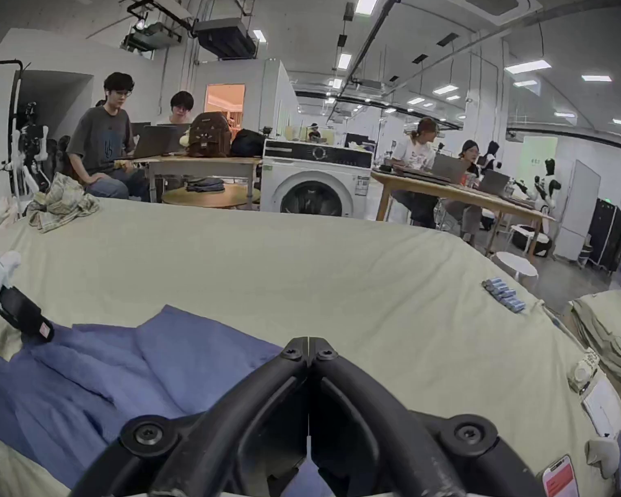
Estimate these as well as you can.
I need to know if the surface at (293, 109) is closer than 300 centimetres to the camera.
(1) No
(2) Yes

(1)

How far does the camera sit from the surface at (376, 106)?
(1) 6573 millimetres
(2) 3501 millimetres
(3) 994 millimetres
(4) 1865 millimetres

(1)

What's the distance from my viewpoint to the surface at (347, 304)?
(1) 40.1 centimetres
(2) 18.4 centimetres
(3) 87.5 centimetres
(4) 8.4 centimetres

(1)

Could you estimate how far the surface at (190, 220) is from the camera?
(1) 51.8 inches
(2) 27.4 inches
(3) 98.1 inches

(2)

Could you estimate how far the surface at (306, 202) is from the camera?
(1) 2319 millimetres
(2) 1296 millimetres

(2)

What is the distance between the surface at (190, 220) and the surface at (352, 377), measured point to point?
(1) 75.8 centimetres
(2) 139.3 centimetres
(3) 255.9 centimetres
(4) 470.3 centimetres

(1)

